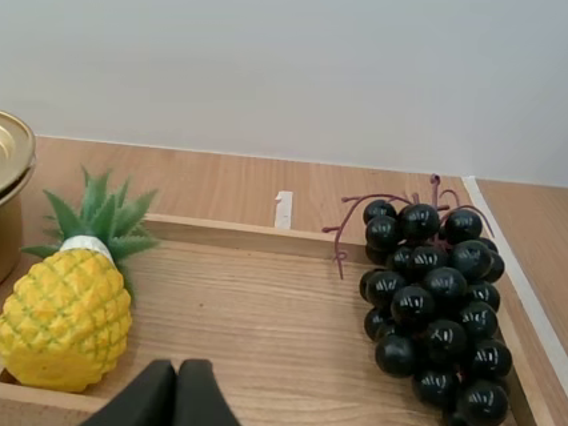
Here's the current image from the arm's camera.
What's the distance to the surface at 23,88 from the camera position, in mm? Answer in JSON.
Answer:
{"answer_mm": 460}
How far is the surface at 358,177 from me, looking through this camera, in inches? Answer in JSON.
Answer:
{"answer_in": 18.5}
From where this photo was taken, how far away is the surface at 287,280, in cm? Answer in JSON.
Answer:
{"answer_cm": 32.7}
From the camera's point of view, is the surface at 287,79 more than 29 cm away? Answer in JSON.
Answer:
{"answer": true}
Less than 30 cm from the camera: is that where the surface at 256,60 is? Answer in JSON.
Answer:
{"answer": false}
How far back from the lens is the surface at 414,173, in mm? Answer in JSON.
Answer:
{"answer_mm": 487}
